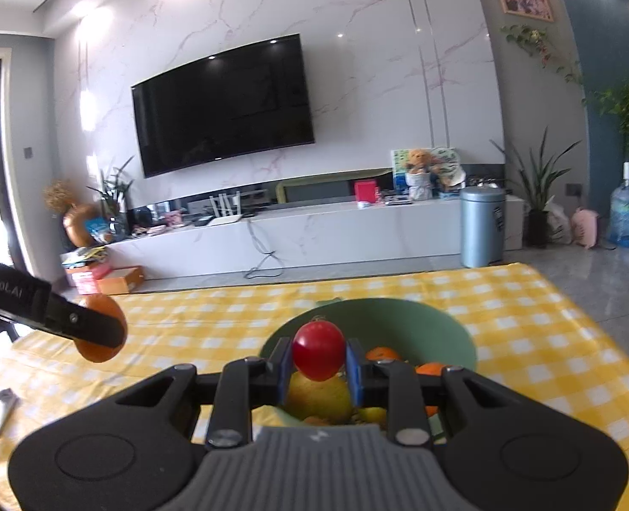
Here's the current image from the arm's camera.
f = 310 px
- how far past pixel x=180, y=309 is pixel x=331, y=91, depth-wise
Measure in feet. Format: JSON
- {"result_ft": 3.8}
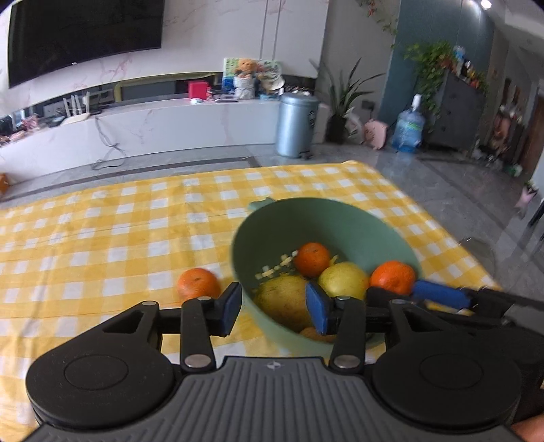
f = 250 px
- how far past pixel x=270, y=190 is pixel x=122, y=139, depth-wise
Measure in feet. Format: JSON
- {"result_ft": 2.8}
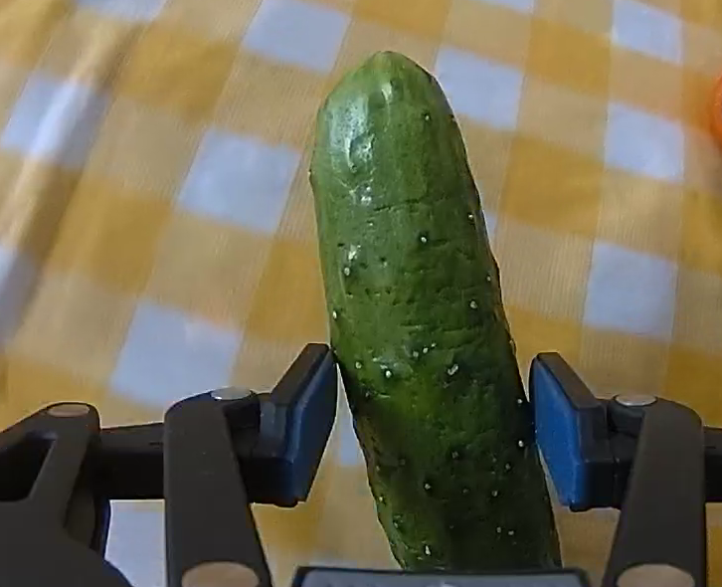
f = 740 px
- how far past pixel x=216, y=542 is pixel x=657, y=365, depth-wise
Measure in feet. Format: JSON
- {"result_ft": 0.5}
